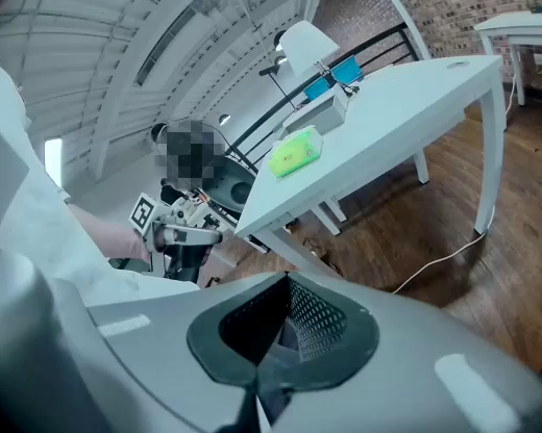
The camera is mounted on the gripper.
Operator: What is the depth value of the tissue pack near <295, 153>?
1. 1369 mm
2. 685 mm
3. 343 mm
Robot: 3.
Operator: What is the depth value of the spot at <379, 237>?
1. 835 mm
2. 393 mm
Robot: 1.
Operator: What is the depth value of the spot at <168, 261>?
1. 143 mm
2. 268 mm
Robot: 2.
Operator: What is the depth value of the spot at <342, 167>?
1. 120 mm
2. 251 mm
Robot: 2.
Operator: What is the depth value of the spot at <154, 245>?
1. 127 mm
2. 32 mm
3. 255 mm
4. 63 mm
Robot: 3.
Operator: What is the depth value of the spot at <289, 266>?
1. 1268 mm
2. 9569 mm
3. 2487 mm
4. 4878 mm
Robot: 1.
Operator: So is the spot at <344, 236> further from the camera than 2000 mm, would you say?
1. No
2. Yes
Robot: 1.
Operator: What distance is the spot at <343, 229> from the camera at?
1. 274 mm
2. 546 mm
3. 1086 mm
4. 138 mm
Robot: 3.
